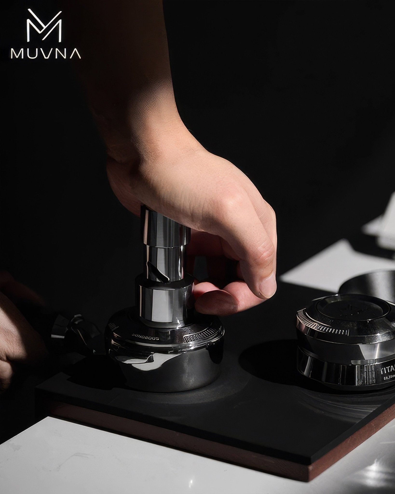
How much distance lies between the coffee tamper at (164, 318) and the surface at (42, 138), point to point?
about 15.2 cm
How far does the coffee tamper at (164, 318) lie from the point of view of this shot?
about 44.7 cm
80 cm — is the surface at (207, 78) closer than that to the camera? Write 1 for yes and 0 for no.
1
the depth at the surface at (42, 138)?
about 50.5 cm
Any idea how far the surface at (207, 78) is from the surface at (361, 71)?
about 10.0 cm
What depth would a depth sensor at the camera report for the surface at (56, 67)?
about 48.7 cm
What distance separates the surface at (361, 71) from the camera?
about 50.1 cm
